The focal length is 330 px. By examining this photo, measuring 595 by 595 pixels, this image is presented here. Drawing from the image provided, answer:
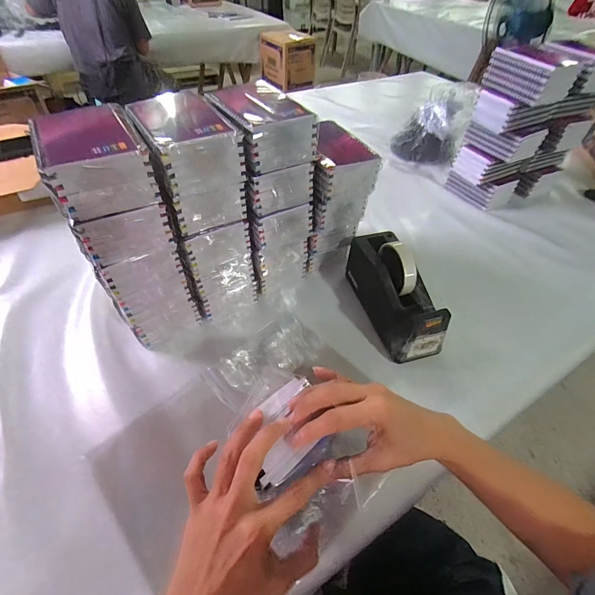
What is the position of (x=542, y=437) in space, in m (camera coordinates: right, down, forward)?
(0.881, 0.504, 1.174)

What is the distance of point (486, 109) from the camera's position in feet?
2.129

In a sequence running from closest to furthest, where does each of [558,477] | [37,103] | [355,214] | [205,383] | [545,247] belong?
[205,383] → [355,214] → [545,247] → [558,477] → [37,103]

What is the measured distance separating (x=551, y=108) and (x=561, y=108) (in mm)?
18

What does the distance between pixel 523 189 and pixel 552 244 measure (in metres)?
0.169

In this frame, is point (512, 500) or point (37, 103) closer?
point (512, 500)

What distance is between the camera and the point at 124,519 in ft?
1.130

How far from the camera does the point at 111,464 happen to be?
37.7cm

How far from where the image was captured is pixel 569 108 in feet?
2.125

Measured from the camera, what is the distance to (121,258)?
1.206 ft

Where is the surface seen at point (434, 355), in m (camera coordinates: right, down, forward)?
(0.204, 0.086, 0.484)

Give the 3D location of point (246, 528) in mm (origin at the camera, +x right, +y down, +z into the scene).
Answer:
(-37, 167, 235)

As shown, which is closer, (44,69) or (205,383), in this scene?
(205,383)

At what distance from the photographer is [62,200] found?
304 millimetres

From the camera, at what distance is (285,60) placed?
1954 millimetres

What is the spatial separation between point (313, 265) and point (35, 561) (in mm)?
511

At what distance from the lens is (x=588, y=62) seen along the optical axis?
59.2 cm

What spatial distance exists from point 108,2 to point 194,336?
1.701 metres

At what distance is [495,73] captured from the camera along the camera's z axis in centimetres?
63.4

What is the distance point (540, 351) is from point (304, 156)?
45.2cm

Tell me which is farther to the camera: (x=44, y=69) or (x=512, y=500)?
(x=44, y=69)

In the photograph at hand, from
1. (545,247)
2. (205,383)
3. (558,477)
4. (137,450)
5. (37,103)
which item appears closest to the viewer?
(137,450)

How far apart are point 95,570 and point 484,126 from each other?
3.005 ft
